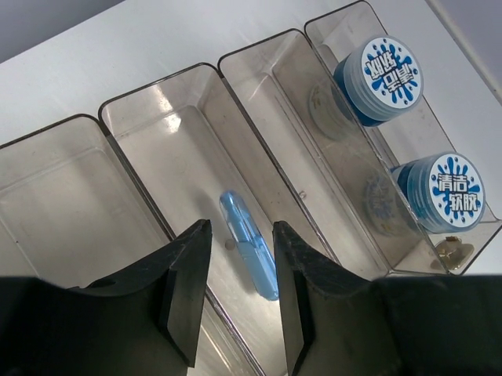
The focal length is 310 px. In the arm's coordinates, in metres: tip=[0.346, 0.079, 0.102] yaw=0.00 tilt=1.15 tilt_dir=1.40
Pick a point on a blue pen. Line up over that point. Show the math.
Blue pen: pixel (252, 246)
Where the gripper would land: (202, 240)
Error right in the picture ≈ 0.032 m
Error up in the picture ≈ -0.005 m
Picture right, in the arm's axes = (cos(yaw), sin(yaw)) = (cos(0.00), sin(0.00)) = (1.000, 0.000)
Picture up, in the arm's axes = (-sin(yaw), cos(yaw)) = (0.000, 1.000)
Move = error right × picture right + error up × picture up = 0.032 × (1.000, 0.000) + (-0.005) × (0.000, 1.000) = (0.032, -0.005) m
Goal = tip + move = (0.346, 0.079) + (0.032, -0.005) = (0.378, 0.074) m
Length of the move = √(0.032² + (-0.005)²) = 0.032 m
Lined up before the move (within 0.02 m)? 0.032 ≥ 0.02, so no
